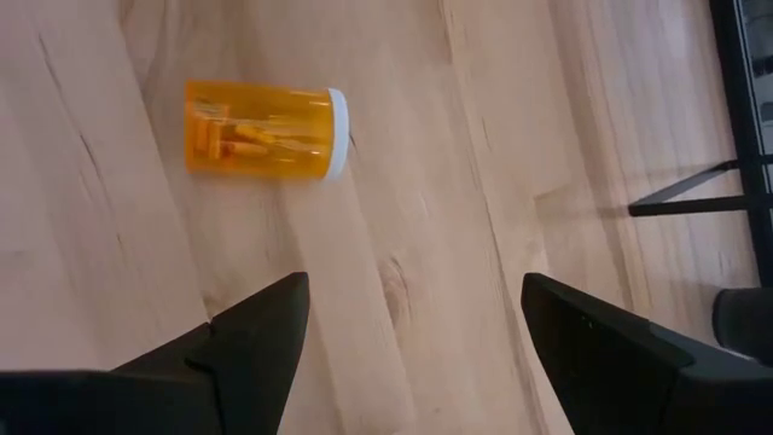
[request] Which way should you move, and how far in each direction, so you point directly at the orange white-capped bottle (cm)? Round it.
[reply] left 6, up 3
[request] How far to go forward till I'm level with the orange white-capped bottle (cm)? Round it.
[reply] 8
